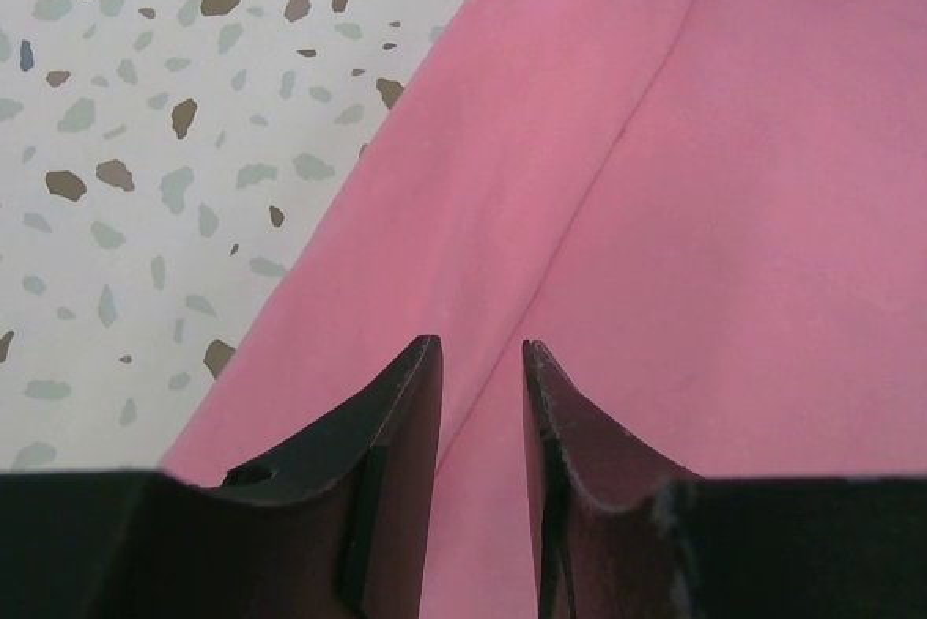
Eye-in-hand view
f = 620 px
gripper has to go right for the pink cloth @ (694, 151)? yes
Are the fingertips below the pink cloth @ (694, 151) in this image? yes
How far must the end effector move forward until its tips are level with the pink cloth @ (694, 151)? 140 mm
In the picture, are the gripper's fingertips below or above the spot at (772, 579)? above
